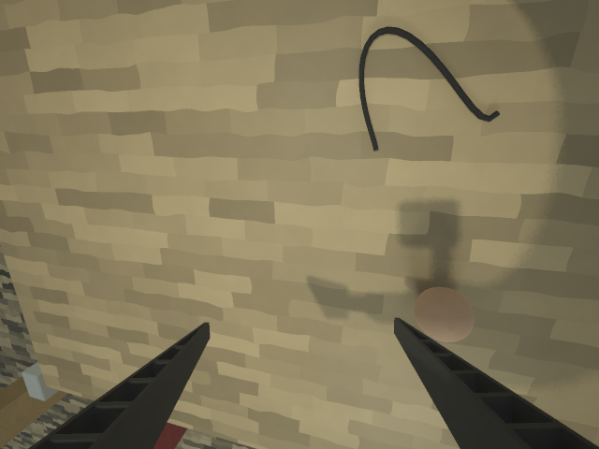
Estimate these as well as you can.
Give the horizontal offset in the image from the fingertips to the ball. [metres] Just the number. Count left as positive.
-0.142
Give the horizontal offset in the image from the fingertips to the spot at pixel 363,341. [metres] Just the number. Count left as positive.
-0.085
Give the horizontal offset in the image from the fingertips to the spot at pixel 224,308. [metres] Just the number. Use signs: + is left.
0.114
Give the horizontal offset in the image from the fingertips to the spot at pixel 384,354. [metres] Just the number. Use signs: + is left.
-0.112
